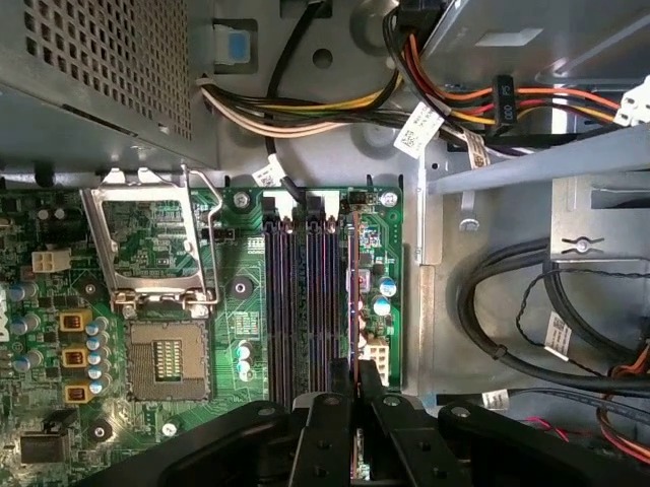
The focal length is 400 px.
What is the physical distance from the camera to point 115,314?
20.0 centimetres

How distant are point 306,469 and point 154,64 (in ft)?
0.41

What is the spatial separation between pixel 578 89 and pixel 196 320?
0.21m

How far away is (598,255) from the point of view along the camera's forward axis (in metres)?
0.16

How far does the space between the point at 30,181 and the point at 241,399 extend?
6.06 inches

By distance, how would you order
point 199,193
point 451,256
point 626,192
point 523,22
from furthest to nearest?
1. point 451,256
2. point 199,193
3. point 626,192
4. point 523,22

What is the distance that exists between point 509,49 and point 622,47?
4.2cm

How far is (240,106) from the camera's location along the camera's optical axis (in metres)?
0.18

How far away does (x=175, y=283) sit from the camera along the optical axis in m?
0.19

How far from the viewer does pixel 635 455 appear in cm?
19.8

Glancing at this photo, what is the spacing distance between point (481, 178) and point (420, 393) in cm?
13.7

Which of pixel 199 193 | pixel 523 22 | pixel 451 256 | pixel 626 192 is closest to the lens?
pixel 523 22

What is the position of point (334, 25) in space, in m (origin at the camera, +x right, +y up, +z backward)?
(0.004, 0.111, -0.199)

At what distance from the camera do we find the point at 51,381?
0.20m

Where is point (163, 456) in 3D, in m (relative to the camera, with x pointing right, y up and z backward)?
(-0.034, -0.043, -0.083)

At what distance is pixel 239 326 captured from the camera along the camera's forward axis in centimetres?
20.2

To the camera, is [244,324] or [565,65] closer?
[565,65]

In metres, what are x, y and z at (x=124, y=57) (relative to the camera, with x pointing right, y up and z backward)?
(-0.054, 0.051, -0.107)

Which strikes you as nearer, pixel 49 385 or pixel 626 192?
pixel 626 192

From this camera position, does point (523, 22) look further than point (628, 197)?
No

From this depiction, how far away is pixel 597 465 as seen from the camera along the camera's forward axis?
0.265 feet

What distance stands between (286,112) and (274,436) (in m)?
0.14

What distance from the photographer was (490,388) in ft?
0.73
